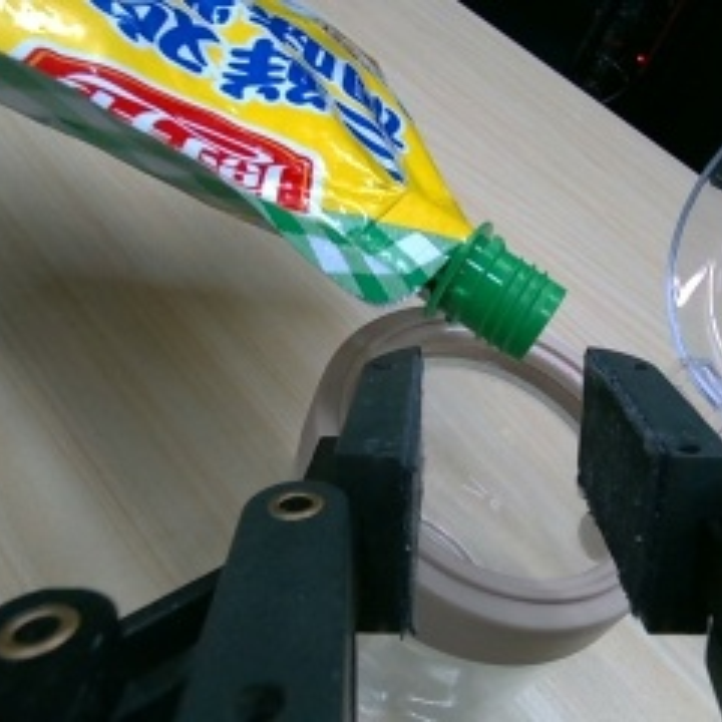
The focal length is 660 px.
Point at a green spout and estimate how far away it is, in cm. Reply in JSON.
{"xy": [500, 296], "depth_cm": 11.3}
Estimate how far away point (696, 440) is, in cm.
7.7
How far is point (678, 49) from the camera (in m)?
2.063
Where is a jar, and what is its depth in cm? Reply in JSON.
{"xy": [473, 594], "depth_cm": 10.9}
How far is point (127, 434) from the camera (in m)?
0.208
